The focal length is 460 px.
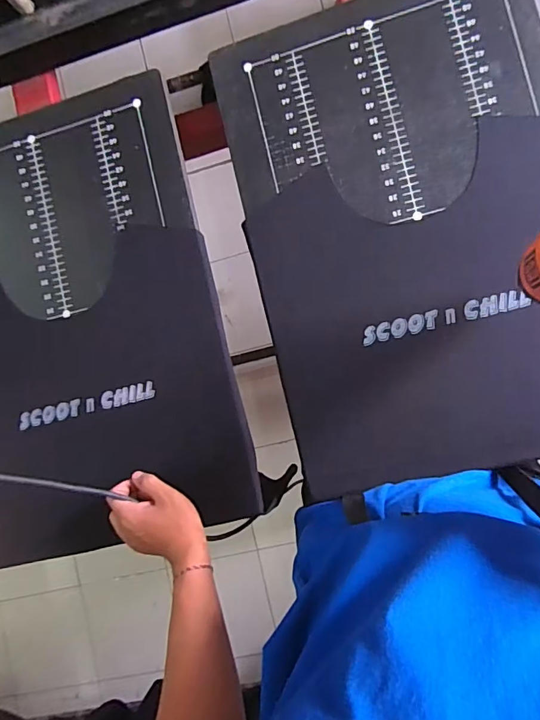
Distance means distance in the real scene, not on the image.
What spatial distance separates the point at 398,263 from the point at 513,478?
28.2 centimetres

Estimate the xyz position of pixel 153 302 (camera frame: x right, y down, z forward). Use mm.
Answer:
(-152, -78, 620)

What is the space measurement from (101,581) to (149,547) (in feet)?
4.74

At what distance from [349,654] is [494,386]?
0.36 metres

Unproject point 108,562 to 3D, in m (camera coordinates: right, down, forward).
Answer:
(-0.590, 0.750, 1.781)

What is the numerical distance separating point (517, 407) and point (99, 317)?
1.792ft

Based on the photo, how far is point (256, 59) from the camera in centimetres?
59.6

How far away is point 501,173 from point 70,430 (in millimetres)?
640

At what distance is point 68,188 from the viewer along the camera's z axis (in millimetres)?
663

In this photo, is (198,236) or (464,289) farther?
(198,236)

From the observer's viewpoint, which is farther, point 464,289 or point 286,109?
point 286,109

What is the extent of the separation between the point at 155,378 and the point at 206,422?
9.3 cm

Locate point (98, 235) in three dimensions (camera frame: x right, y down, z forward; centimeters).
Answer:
(-23.0, -17.1, 64.2)

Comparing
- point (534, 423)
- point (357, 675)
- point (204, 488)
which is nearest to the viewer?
point (357, 675)

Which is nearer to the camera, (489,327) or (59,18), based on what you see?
(489,327)

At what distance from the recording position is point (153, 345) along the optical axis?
62.6 centimetres

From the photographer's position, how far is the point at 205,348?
60.4 cm

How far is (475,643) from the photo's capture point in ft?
0.91

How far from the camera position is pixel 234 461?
59.1 cm

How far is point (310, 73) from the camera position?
1.894 ft

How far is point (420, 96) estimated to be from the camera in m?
0.55

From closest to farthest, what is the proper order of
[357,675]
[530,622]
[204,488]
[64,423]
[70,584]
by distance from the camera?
[357,675], [530,622], [204,488], [64,423], [70,584]

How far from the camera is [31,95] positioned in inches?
27.31
